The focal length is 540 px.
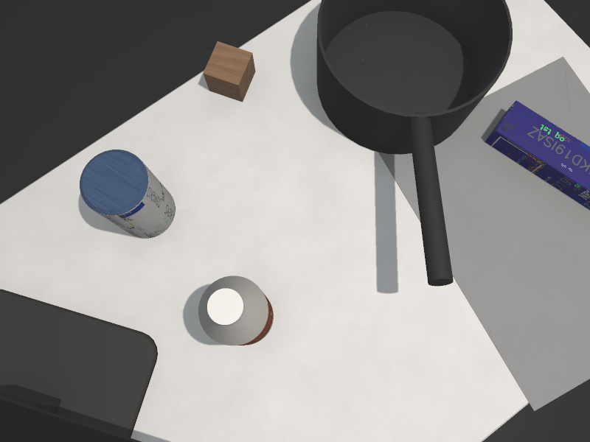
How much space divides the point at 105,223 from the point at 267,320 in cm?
24.6

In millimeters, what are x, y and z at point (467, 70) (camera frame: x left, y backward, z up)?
(-212, -659, 185)

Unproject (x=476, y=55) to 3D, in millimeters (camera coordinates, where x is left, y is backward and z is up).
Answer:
(-216, -640, 198)

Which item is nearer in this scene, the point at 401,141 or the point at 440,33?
the point at 401,141

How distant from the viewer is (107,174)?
0.511 metres

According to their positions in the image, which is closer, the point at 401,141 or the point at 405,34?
the point at 401,141

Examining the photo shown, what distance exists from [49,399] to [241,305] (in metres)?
0.268

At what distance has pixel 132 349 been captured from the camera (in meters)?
0.584

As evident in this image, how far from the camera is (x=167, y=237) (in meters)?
0.621

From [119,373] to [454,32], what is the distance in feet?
1.841

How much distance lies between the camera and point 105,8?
1.664 metres

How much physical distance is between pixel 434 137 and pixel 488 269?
0.533ft

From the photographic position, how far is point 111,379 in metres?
0.577

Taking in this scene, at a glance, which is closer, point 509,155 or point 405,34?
point 509,155

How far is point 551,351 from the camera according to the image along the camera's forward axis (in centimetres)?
58.7

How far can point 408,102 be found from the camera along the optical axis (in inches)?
25.59

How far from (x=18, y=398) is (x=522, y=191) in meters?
0.586

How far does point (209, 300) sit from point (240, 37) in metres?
1.352

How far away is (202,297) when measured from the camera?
489mm

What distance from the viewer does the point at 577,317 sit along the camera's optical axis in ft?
1.952

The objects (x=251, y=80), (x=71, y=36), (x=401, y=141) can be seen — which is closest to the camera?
(x=401, y=141)

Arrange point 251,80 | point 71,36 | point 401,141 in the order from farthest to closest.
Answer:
point 71,36, point 251,80, point 401,141

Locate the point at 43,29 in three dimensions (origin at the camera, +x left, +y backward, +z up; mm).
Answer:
(773, -1649, 589)
